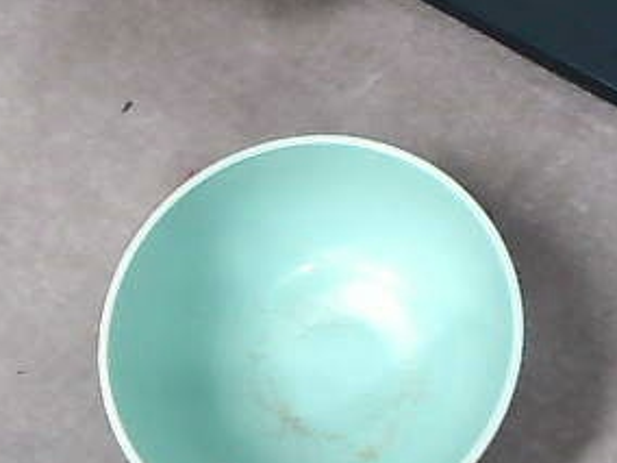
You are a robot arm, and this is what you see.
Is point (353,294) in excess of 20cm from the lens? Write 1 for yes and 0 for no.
1
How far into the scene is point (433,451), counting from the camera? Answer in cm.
I'd say 29.0cm.
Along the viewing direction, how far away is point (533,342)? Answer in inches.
The depth is 12.4in.
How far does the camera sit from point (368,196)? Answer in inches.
Approximately 12.2in.
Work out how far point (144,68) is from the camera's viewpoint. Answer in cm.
Depth: 38.9cm.
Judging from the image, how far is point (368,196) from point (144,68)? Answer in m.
About 0.128m.
